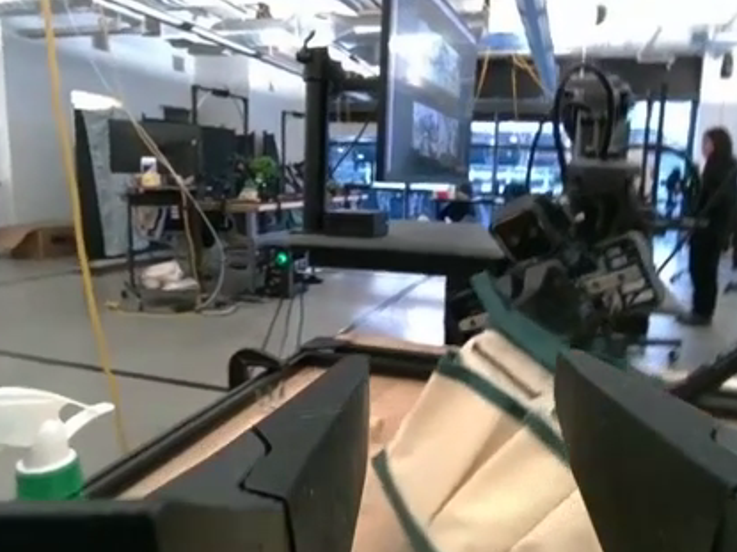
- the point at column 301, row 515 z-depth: 0.06 m
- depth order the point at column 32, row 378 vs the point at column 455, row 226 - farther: The point at column 32, row 378
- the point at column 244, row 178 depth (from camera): 5.24 m
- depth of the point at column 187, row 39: 5.64 m
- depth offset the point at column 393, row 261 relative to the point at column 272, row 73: -4.67 m
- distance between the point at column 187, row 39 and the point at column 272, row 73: 0.85 m
